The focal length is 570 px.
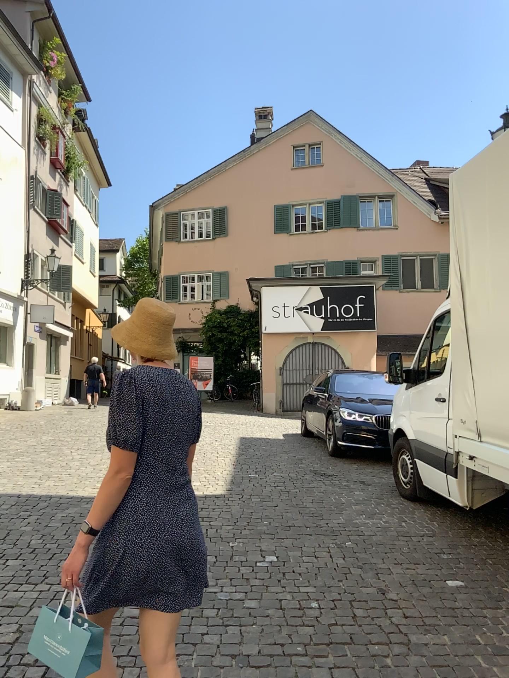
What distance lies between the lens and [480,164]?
171 inches

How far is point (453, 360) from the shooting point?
15.2 ft

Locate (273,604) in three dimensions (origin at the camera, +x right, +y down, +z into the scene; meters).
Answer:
(0.11, 1.67, 3.55)

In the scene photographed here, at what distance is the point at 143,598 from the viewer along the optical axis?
1938mm

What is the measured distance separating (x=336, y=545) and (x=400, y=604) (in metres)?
1.01

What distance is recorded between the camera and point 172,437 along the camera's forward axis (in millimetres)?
1991

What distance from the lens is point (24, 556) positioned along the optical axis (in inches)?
156

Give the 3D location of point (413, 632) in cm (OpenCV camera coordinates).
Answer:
(90, 169, 322)

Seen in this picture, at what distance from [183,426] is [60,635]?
0.76m

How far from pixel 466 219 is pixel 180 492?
135 inches

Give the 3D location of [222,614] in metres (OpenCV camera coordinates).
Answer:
(-0.20, 1.66, 3.39)

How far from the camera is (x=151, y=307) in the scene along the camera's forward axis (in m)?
2.04

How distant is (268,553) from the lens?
4.36 m

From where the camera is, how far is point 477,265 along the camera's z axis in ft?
14.4

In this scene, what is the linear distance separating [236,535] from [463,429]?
2058mm

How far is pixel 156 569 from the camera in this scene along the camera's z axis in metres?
1.89

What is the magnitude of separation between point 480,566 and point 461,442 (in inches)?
36.4
